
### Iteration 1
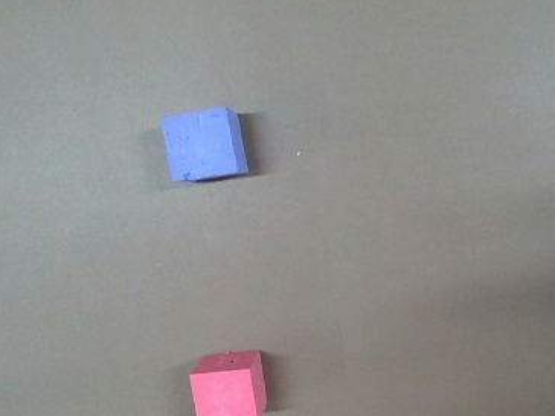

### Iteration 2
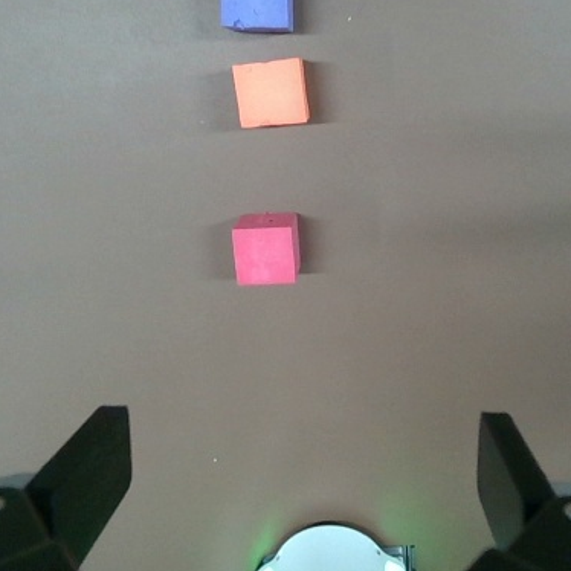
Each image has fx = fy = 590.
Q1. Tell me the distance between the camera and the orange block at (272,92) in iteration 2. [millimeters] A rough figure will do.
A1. 551 mm

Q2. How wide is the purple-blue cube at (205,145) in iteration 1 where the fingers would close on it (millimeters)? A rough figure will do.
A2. 72 mm

